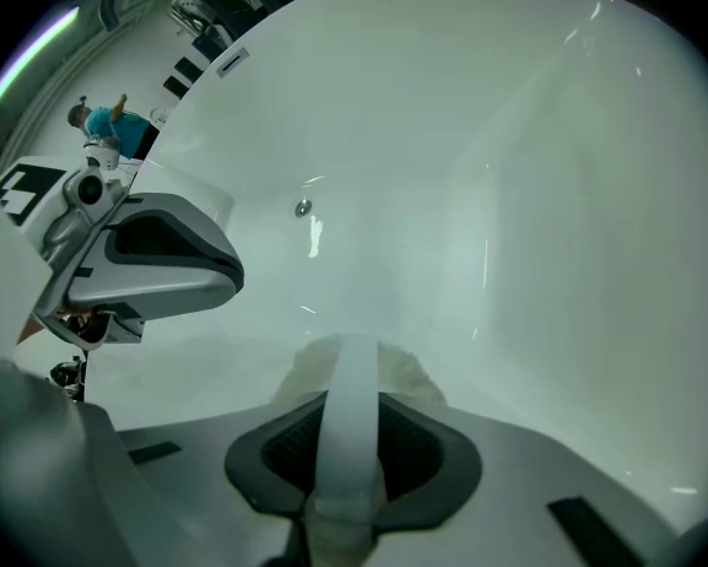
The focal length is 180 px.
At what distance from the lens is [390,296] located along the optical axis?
401mm

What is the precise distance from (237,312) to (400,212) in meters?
0.616

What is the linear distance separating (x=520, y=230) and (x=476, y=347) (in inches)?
9.51

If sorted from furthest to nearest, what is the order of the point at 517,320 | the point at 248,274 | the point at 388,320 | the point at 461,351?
the point at 248,274, the point at 388,320, the point at 461,351, the point at 517,320

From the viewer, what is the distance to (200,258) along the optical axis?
8.9cm

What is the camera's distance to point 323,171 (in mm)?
525

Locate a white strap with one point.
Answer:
(350,422)

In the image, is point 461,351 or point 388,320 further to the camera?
point 388,320

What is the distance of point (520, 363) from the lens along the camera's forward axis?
215 millimetres

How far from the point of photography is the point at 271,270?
568mm

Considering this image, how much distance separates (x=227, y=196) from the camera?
0.740m

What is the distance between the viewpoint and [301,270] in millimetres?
518

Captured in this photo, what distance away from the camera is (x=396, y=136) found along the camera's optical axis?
1.220 feet

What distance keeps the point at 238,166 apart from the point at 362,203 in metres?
0.502

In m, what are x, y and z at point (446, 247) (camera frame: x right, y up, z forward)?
(0.197, 0.081, 0.374)

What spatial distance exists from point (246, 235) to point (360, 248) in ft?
1.642

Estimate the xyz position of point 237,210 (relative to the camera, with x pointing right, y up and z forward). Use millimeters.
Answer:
(-523, 337, 749)

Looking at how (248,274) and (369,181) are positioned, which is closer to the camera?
(369,181)
